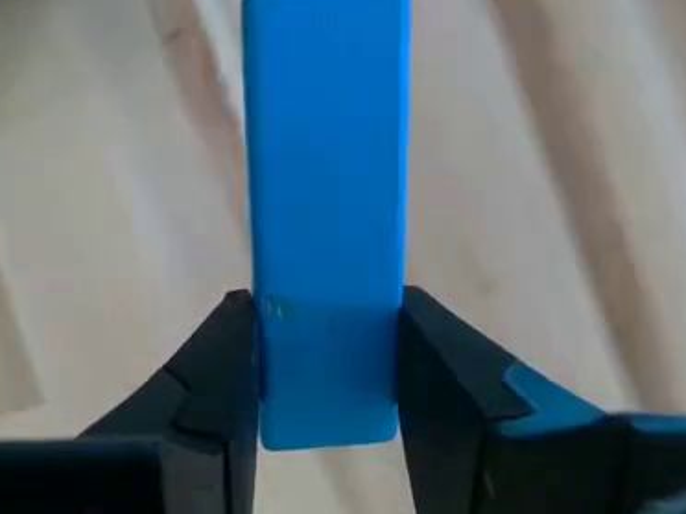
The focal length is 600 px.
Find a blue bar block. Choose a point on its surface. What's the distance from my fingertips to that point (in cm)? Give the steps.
Where the fingertips would meet: pixel (320, 315), depth ≈ 10.9 cm
Blue bar block: pixel (327, 37), depth ≈ 8.6 cm
Ahead = object depth − fingertip depth = 8.6 − 10.9 = -2.3 cm
Right of the fingertips ≈ -0.1 cm
Down from the fingertips ≈ -4.4 cm
Distance = √(ahead² + right² + down²) = √((-2.3)² + (-0.1)² + (-4.4)²) = 5.0 cm
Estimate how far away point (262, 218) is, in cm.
9.2
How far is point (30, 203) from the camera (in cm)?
19.9
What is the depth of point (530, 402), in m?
0.066
